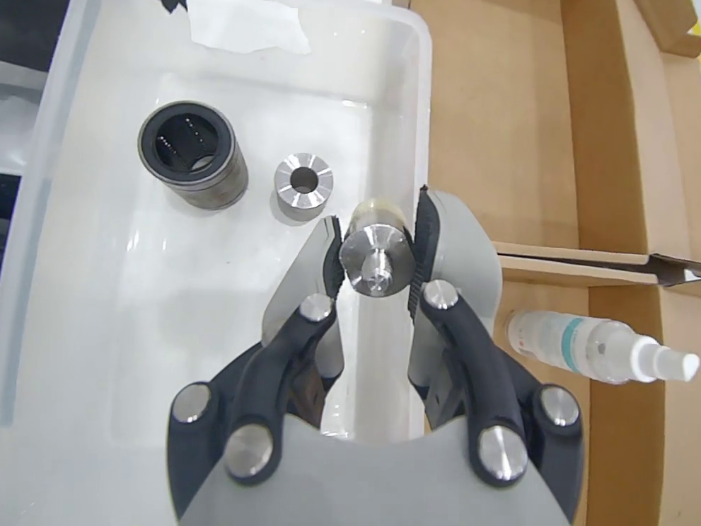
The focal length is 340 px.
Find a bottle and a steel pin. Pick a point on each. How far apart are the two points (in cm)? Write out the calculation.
Bottle: pixel (586, 343), depth ≈ 21.5 cm
Steel pin: pixel (373, 269), depth ≈ 10.6 cm
Gap across the image ≈ 14.8 cm
Depth gap = 21.5 − 10.6 = 10.9 cm
Distance = √(gap across the image² + depth gap²) = √(14.8² + 10.9²) = 18.4 cm
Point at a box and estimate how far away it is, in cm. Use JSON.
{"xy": [657, 460], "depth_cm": 24.6}
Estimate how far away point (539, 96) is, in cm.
35.4
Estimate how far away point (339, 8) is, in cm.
20.3
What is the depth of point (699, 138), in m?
0.435
